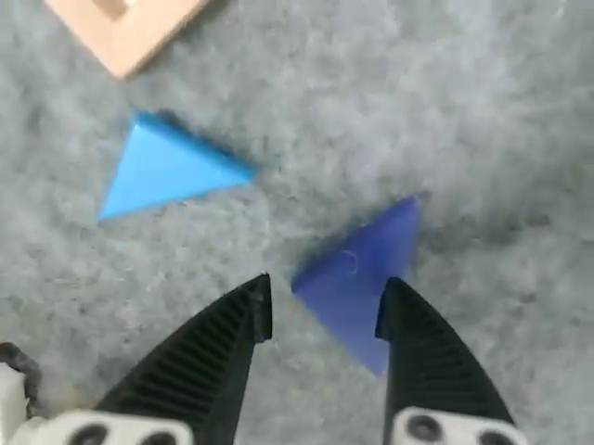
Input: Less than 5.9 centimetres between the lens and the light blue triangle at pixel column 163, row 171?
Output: no
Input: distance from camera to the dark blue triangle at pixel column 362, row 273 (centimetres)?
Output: 13.0 centimetres
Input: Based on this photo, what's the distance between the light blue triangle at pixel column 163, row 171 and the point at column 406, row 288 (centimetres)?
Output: 7.5 centimetres
